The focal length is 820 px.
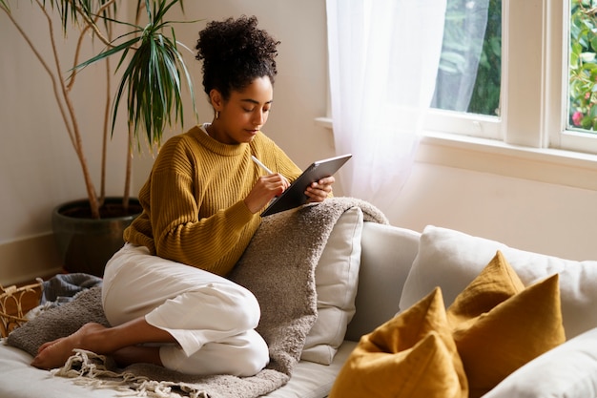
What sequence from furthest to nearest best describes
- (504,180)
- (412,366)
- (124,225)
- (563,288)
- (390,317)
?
(124,225)
(504,180)
(390,317)
(563,288)
(412,366)

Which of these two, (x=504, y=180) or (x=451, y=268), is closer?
(x=451, y=268)

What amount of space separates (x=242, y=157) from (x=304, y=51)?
45.4 inches

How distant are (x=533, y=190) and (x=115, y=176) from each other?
7.48 ft

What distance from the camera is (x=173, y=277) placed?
2168mm

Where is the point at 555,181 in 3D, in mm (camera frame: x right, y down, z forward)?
(858, -57, 2740)

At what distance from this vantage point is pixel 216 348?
205 cm

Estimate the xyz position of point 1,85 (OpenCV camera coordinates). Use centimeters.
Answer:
(-134, -51, 369)

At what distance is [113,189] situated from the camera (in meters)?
4.27

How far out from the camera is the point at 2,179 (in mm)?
3771

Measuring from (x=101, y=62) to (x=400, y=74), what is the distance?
1737 mm

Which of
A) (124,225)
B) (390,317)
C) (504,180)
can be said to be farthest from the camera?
(124,225)

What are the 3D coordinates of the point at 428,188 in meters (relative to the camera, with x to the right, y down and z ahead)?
(0.49, -0.04, 3.11)

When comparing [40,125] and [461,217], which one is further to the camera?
[40,125]

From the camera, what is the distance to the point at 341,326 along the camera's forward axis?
87.3 inches

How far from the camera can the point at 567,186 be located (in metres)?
2.71

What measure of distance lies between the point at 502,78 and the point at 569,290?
127cm

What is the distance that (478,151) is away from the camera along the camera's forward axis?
293cm

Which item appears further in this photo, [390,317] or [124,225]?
[124,225]

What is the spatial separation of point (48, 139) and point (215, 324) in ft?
7.16

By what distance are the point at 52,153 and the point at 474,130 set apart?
6.70 feet

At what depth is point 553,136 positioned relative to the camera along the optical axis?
2781 mm

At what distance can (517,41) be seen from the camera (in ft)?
9.05
